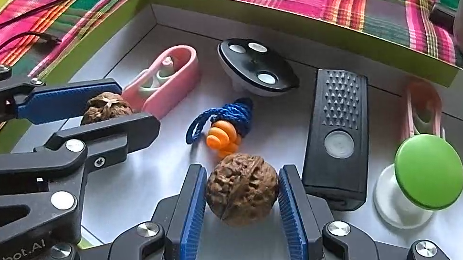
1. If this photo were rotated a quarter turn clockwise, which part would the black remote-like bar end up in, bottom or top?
Bottom.
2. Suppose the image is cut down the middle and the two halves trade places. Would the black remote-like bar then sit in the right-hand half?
No.
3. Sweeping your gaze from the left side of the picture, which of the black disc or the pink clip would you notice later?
The black disc.
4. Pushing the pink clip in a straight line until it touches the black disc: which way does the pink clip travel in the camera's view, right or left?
Right.
